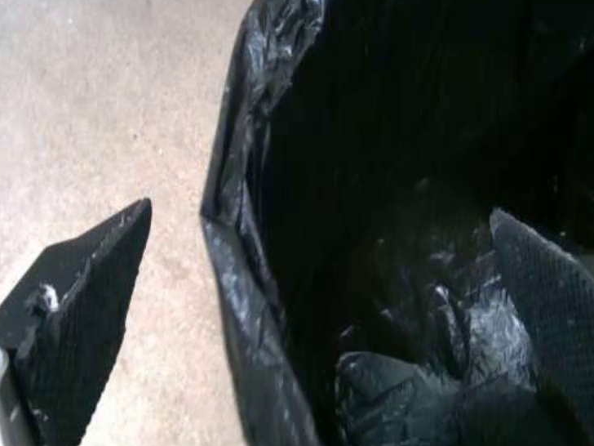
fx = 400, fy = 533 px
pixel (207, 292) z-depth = 15 in.
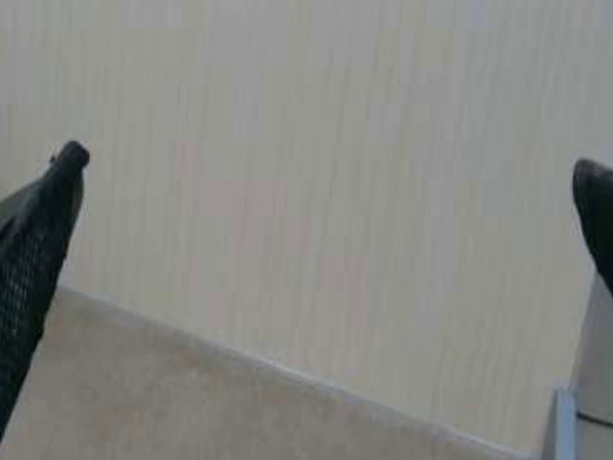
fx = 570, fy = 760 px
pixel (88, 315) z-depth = 40 in.
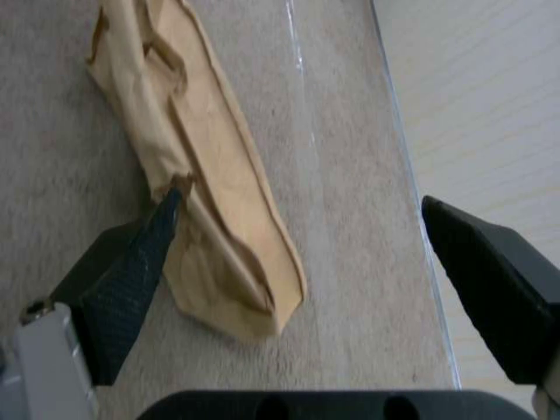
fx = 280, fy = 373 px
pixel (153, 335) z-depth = 7 in.
